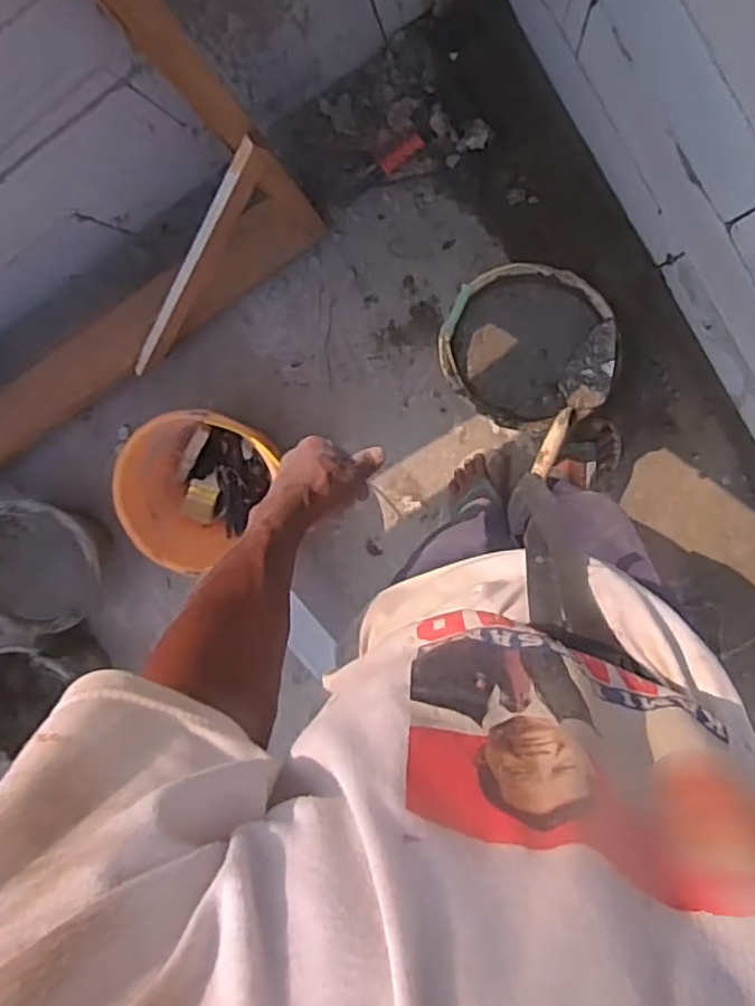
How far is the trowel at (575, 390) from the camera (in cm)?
120.0
